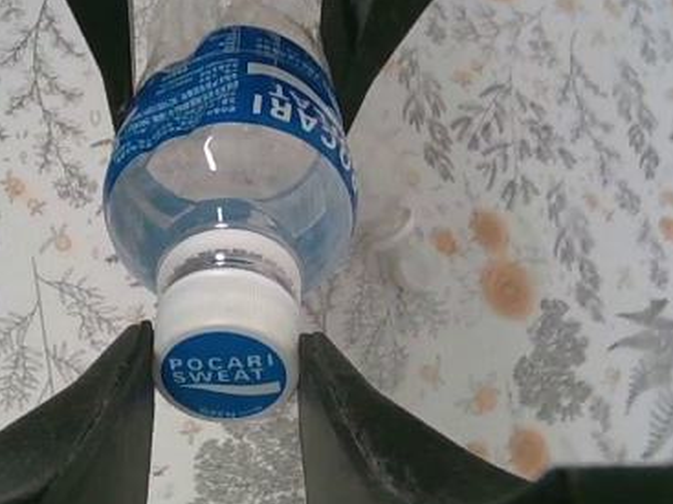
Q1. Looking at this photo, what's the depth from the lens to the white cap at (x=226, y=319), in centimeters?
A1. Around 13.2 cm

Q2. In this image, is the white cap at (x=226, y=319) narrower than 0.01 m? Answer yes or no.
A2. No

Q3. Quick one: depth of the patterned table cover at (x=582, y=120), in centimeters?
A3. Around 55.2 cm

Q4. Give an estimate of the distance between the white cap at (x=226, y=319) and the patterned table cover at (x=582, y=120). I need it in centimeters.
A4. Around 51.1 cm

